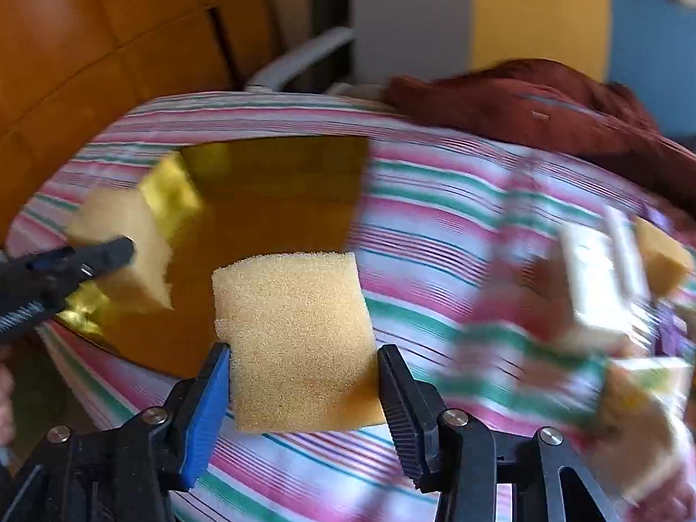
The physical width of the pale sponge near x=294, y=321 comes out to 5.0 cm.
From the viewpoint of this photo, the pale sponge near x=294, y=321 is 11.7 cm away.
